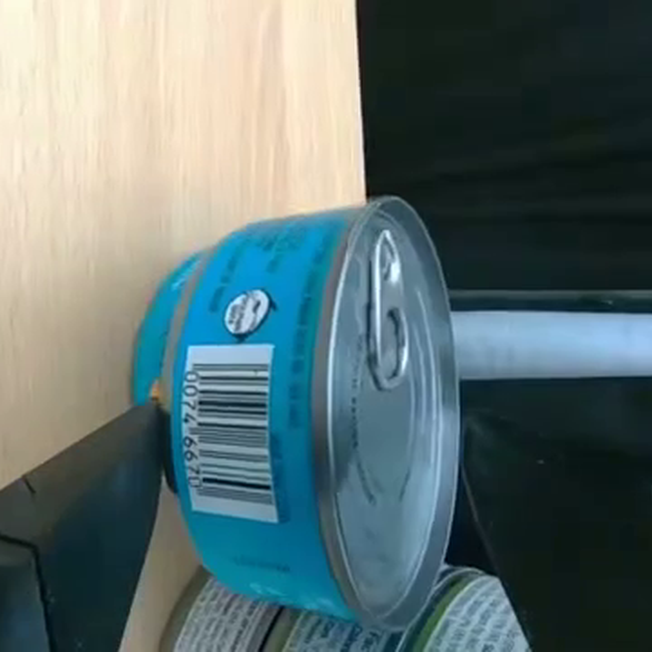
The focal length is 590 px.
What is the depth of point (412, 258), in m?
0.132
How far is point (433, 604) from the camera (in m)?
0.130
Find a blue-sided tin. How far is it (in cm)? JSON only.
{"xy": [294, 345], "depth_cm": 10.3}
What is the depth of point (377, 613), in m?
0.111
